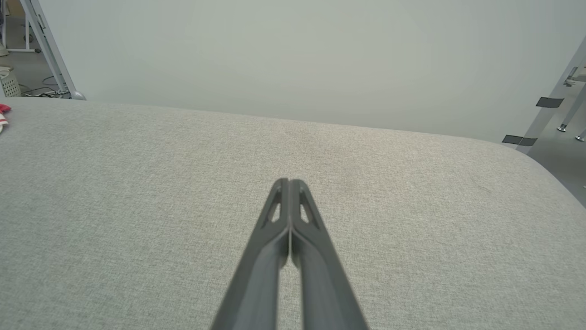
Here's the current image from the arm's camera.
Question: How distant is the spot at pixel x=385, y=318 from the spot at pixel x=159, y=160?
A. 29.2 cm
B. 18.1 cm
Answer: A. 29.2 cm

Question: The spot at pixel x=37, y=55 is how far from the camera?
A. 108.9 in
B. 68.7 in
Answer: B. 68.7 in

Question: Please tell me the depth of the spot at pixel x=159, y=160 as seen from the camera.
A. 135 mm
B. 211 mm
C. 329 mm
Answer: C. 329 mm

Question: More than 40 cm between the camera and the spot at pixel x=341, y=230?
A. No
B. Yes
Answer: A. No

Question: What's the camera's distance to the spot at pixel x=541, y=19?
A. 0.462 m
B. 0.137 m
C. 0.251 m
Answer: A. 0.462 m

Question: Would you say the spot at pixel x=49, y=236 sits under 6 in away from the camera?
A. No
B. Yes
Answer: A. No

